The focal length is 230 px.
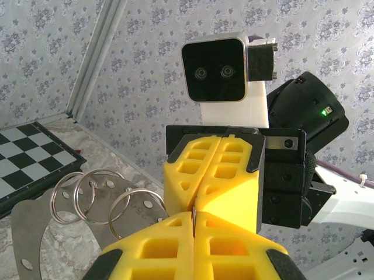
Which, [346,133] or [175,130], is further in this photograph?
[346,133]

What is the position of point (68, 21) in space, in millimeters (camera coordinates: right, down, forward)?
(-315, -307, 587)

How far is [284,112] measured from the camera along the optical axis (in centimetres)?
21.7

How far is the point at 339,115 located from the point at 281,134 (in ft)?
0.302

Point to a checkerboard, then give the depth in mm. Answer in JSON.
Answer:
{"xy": [29, 157], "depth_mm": 516}

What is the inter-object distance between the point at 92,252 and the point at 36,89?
0.468 metres

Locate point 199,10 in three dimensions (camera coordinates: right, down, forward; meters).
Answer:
(0.028, -0.355, 0.622)

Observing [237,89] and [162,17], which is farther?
[162,17]

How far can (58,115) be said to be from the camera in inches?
30.33

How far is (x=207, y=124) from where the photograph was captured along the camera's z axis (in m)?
0.182

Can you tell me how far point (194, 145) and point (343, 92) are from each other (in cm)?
60.8

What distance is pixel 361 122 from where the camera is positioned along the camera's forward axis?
1.956ft

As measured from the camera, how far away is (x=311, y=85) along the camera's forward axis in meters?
0.213

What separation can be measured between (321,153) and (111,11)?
73.8 centimetres

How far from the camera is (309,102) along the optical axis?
0.210 metres

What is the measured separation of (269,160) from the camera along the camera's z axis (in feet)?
0.543

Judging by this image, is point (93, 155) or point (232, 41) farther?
point (93, 155)

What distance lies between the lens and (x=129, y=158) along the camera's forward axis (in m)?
0.841
